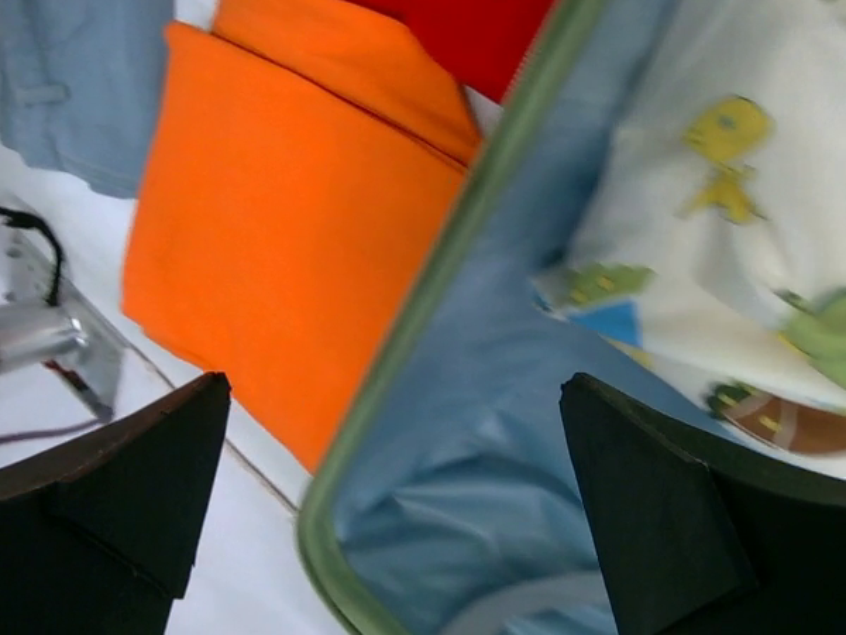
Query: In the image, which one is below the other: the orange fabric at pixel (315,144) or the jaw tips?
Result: In the image, the jaw tips are below the orange fabric at pixel (315,144).
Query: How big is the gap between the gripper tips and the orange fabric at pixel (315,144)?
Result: Distance is 209 millimetres.
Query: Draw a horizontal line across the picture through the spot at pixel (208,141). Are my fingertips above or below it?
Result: In the picture, the fingertips are below the spot at pixel (208,141).
